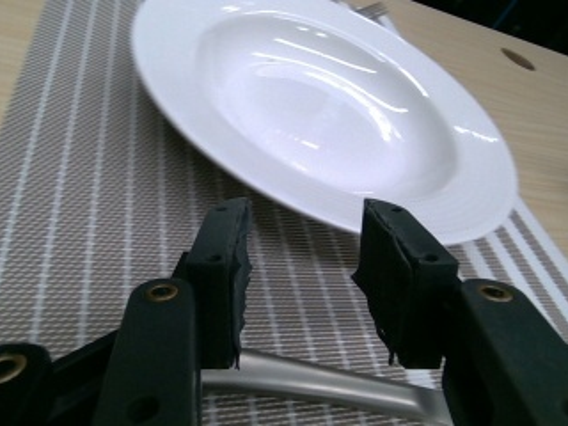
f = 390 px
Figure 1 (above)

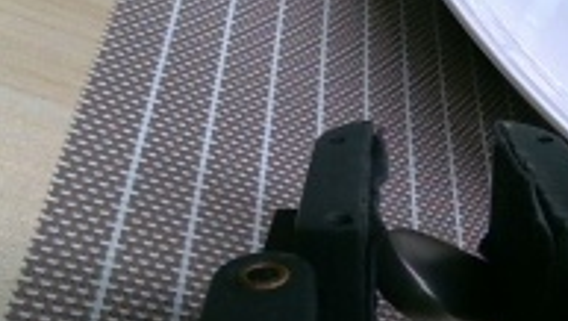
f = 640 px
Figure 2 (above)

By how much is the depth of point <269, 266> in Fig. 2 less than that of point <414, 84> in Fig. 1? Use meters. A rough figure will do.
0.18 metres.
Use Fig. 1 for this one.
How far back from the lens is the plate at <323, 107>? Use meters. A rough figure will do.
0.24 metres.
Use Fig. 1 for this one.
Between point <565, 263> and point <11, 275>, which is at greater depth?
Point <565, 263>.
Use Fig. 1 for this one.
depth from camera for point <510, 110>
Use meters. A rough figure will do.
0.37 metres.
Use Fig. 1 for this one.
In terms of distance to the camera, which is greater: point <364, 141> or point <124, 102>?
Point <364, 141>.
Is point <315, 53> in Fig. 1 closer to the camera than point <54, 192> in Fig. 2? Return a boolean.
False
